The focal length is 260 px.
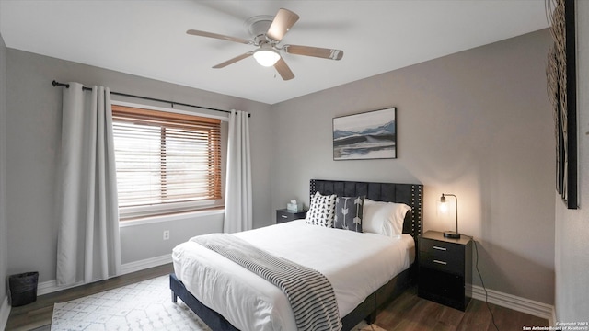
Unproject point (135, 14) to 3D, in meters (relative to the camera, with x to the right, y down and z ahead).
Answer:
(-1.24, -1.19, 2.04)

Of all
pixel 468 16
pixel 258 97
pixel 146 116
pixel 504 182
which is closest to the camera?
pixel 468 16

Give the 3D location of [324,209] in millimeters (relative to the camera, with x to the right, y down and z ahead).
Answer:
(378, 553, 3291)

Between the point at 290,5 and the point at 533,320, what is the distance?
328cm

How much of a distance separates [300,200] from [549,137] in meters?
3.15

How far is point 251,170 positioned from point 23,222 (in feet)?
9.33

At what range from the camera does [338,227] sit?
3113mm

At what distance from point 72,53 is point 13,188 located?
4.90ft

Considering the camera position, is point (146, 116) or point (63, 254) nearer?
point (63, 254)

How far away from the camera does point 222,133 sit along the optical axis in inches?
177

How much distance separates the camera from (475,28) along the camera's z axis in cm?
227

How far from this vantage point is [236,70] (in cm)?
323

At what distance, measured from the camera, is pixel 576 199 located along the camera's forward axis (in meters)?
1.03

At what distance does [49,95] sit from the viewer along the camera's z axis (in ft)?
9.24

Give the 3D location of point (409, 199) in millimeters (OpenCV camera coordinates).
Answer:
(1342, 401, 3023)

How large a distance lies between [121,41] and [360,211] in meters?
3.01

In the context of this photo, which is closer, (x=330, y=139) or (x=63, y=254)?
(x=63, y=254)

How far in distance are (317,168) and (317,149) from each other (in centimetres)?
31

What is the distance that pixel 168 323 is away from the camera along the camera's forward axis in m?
2.25

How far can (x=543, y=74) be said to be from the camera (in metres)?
2.28

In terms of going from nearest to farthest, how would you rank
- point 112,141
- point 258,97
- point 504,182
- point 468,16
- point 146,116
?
point 468,16
point 504,182
point 112,141
point 146,116
point 258,97

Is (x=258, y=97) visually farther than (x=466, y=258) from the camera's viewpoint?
Yes

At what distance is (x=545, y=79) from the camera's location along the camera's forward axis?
2266 mm
